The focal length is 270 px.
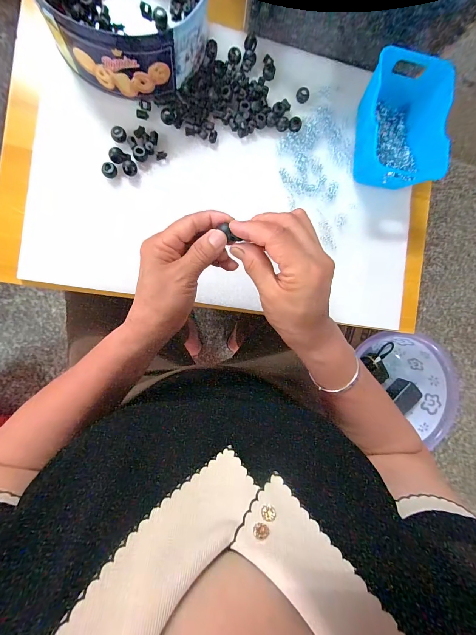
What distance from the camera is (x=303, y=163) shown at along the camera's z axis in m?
0.38

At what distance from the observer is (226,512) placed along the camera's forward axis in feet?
0.57

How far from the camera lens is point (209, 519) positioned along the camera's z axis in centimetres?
16.8

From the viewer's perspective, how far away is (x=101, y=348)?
255 millimetres

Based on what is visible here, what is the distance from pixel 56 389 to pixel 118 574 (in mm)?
185

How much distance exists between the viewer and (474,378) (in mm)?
1004

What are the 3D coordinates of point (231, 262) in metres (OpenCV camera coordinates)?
(-0.006, -0.054, 0.262)

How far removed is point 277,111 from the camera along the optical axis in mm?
365

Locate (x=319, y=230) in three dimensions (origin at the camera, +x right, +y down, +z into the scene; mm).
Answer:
(116, -125, 385)

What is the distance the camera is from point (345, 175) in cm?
38.7

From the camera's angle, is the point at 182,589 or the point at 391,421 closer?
the point at 182,589

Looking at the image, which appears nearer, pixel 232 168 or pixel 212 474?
pixel 212 474

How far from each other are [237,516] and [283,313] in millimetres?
149

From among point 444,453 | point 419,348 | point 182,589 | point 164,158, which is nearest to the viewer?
point 182,589

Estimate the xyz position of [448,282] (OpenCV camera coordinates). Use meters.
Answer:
(0.770, -0.129, 0.983)

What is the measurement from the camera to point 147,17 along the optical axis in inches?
13.63

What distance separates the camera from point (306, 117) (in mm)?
375

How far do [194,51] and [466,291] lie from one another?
1.13 metres

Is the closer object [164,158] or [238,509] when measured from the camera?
[238,509]

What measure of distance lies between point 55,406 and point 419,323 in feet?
3.63

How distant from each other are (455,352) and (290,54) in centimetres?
107.8

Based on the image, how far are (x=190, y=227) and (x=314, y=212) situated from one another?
8.58 inches

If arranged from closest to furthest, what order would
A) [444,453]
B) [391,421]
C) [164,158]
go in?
[391,421], [164,158], [444,453]
